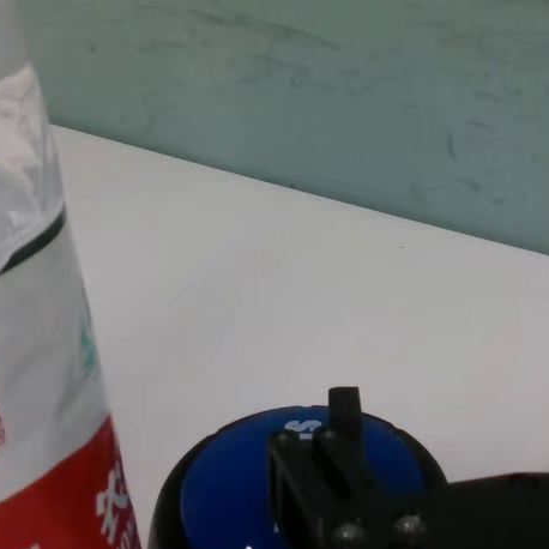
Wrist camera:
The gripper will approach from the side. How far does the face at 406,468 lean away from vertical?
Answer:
about 75°
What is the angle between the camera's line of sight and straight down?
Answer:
about 62°
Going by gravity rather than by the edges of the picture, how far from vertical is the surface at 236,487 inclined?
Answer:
about 78°
